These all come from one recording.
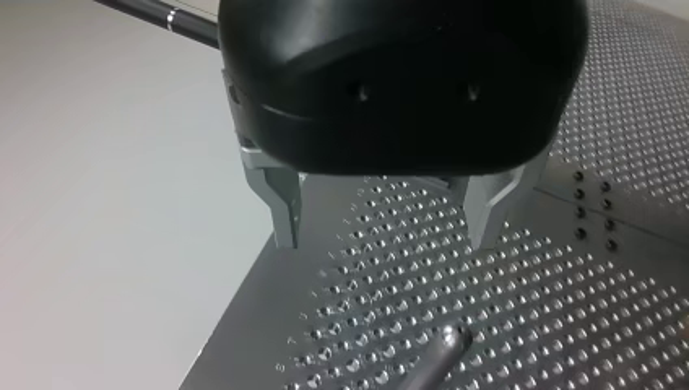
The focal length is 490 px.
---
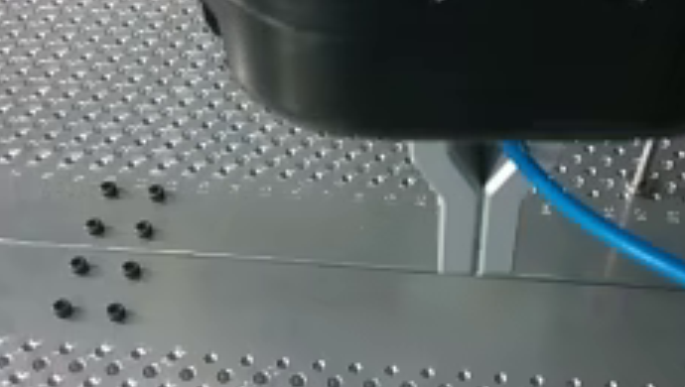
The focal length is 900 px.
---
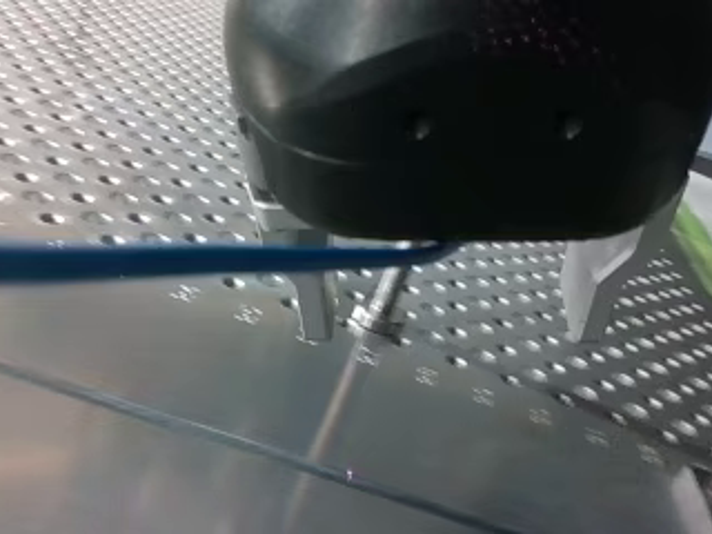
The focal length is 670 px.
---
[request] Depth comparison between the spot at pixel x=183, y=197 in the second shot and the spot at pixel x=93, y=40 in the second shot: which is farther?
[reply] Of the spot at pixel x=183, y=197 in the second shot and the spot at pixel x=93, y=40 in the second shot, the one farther from the camera is the spot at pixel x=93, y=40 in the second shot.
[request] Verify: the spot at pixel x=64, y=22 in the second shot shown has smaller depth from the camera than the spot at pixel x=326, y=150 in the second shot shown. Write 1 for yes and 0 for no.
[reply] 0
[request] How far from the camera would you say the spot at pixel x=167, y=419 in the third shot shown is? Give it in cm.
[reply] The range from the camera to the spot at pixel x=167, y=419 in the third shot shown is 16.3cm.
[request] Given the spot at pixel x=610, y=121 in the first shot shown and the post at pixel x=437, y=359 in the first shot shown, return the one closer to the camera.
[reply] Depth-wise, of the spot at pixel x=610, y=121 in the first shot shown and the post at pixel x=437, y=359 in the first shot shown, the nearer is the post at pixel x=437, y=359 in the first shot shown.
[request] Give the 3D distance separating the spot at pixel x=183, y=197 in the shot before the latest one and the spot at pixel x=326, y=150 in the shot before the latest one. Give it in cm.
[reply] The segment joining the spot at pixel x=183, y=197 in the shot before the latest one and the spot at pixel x=326, y=150 in the shot before the latest one has a length of 9.8cm.
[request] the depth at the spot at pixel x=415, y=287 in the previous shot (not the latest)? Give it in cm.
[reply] From the lens, the spot at pixel x=415, y=287 in the previous shot (not the latest) is about 53.0cm away.
